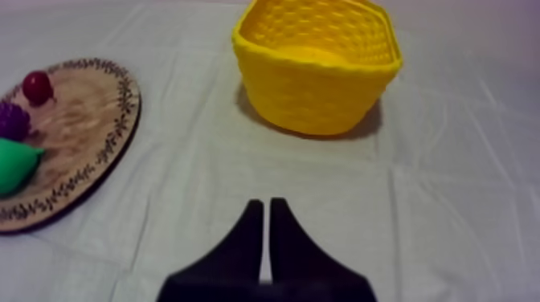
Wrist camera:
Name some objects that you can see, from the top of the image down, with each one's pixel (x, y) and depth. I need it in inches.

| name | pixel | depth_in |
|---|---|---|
| yellow basket | [308, 67] | 10.7 |
| red toy cherry | [37, 87] | 13.5 |
| round wooden plate | [93, 118] | 13.7 |
| green toy vegetable | [18, 161] | 10.2 |

